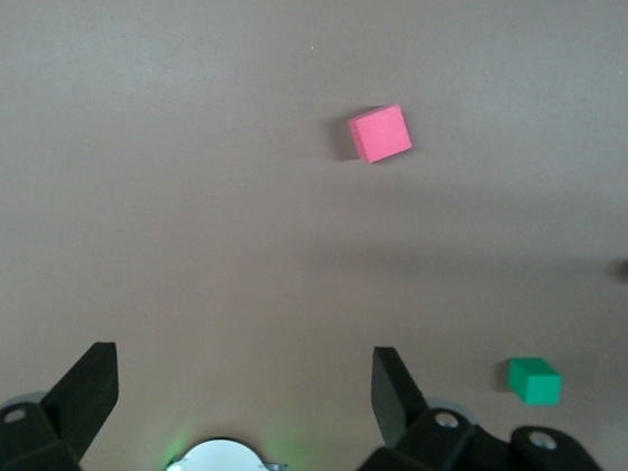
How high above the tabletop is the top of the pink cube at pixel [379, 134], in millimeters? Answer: 60
